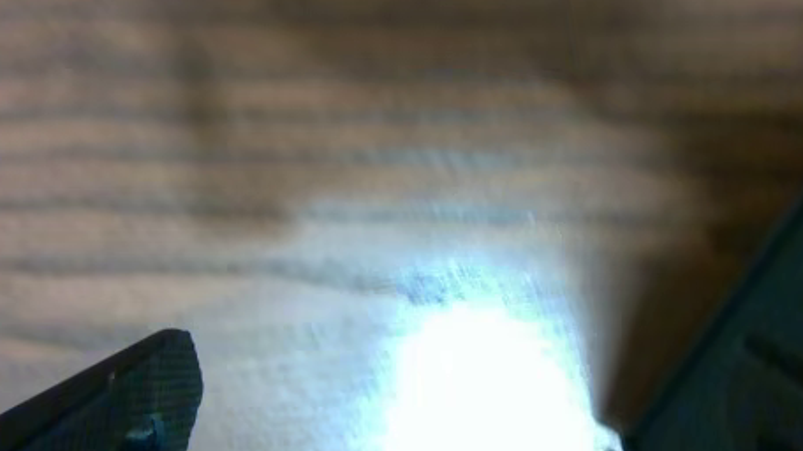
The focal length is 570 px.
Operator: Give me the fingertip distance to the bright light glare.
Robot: 0.068 metres
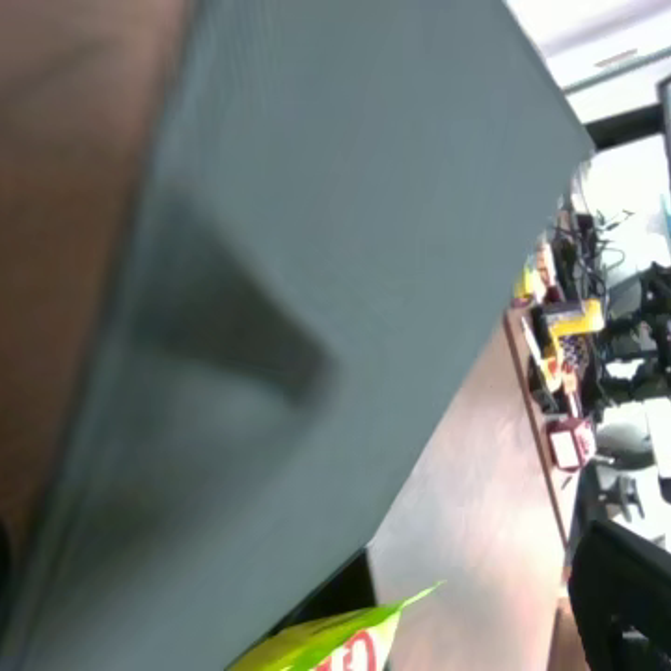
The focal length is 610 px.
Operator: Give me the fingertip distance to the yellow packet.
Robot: 0.139 metres
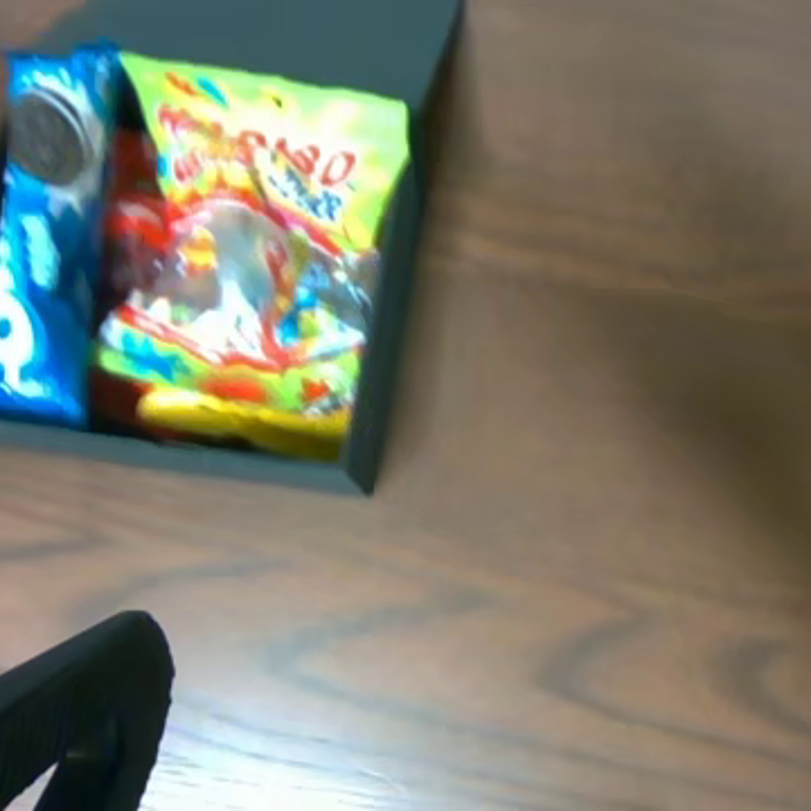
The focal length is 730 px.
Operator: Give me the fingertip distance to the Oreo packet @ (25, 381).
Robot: 0.305 metres
